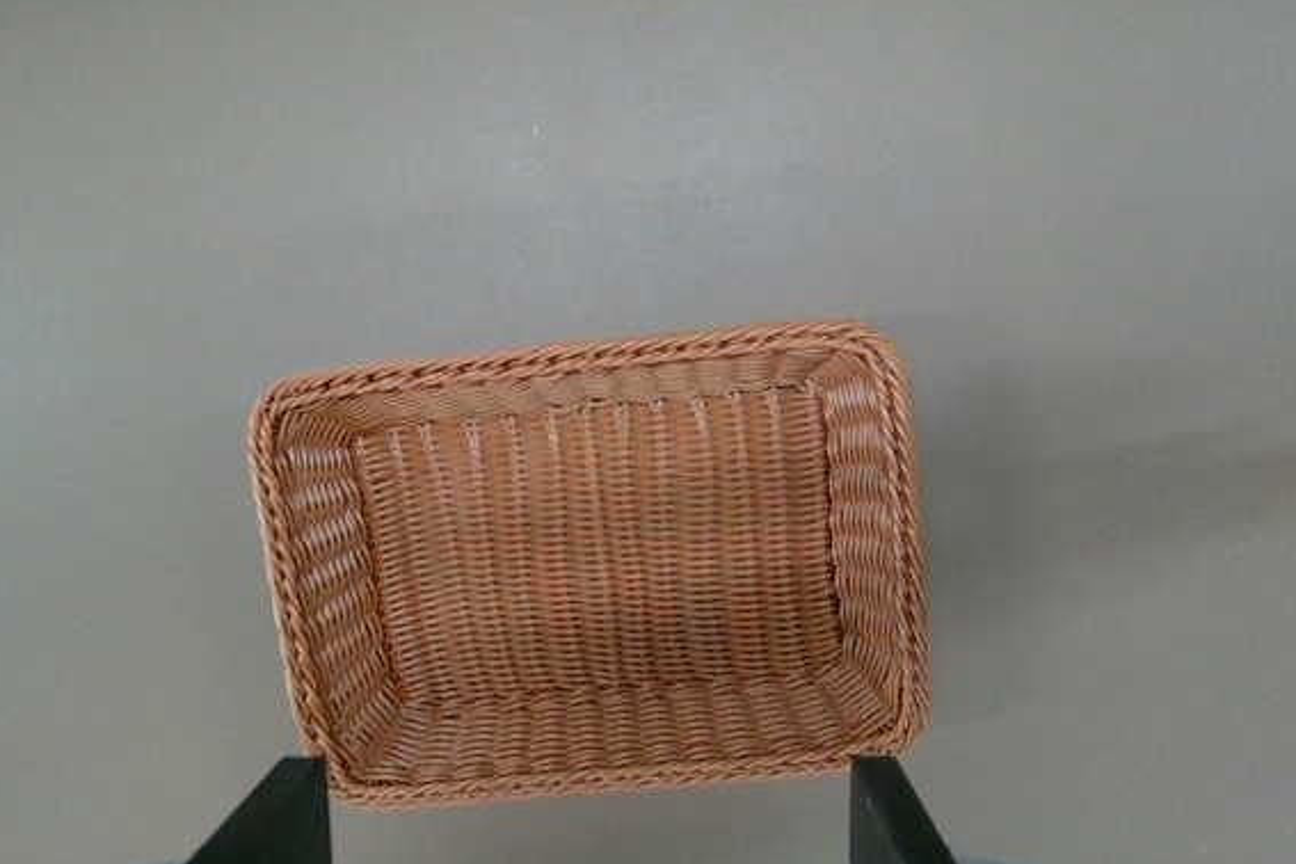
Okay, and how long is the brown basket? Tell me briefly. Estimated 33.8 centimetres.
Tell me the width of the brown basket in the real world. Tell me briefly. About 23.7 centimetres.
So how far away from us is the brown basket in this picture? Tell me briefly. Its depth is about 52.2 centimetres.
